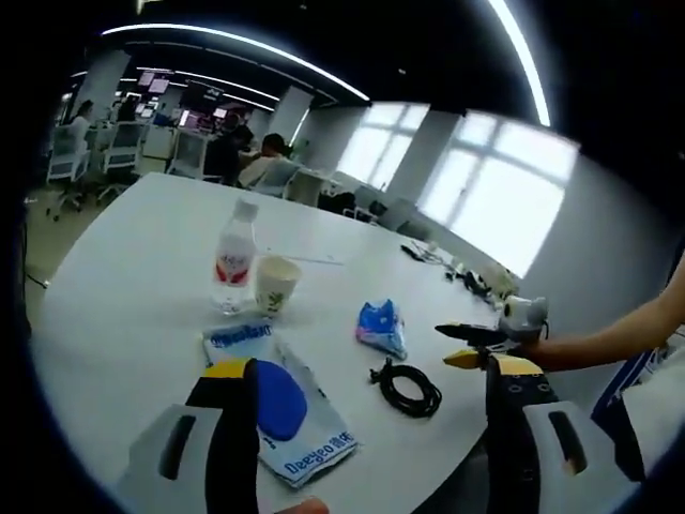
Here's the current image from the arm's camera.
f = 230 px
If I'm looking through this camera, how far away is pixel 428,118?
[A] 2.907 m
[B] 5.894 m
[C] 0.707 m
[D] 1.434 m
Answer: [A]
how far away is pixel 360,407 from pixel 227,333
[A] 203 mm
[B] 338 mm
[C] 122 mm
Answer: [A]
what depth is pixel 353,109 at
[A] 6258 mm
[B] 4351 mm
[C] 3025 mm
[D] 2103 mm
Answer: [B]
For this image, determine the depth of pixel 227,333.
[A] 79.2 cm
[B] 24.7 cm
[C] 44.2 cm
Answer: [B]
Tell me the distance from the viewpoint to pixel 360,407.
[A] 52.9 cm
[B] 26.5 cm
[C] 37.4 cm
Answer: [B]
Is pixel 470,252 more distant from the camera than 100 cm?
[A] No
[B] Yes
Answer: [B]
